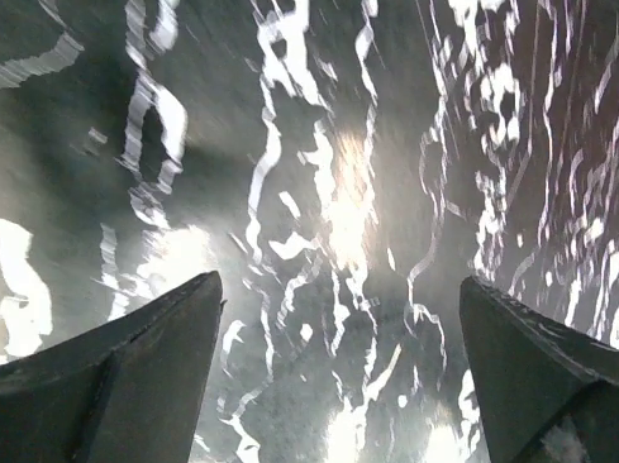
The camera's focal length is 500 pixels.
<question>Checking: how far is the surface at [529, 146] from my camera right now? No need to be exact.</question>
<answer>Around 11 in.</answer>
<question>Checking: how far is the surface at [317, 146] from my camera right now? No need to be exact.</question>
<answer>Around 9 in.</answer>
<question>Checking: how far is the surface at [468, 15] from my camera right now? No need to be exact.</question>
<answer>Around 10 in.</answer>
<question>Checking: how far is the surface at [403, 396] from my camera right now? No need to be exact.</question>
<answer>Around 12 in.</answer>
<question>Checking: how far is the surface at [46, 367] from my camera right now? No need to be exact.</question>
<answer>Around 3 in.</answer>
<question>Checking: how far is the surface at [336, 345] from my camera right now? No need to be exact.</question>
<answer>Around 10 in.</answer>
